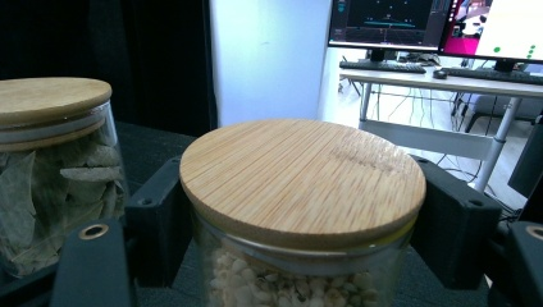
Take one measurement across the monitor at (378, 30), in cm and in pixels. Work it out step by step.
True size ≈ 60.0 cm
Opposite edges: (329, 30), (442, 30)
Size in the image = 442 − 329 = 113 px
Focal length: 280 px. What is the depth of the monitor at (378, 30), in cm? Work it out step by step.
Depth = focal length × true size / size in the image = 280 × 60.0 / 113 = 148.7 cm
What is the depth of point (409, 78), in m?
1.303
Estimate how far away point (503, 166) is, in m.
2.043
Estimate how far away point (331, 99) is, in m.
2.136
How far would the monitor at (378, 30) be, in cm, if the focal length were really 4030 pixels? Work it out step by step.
Depth = focal length × true size / size in the image = 4030 × 60.0 / 113 = 2139.8 cm
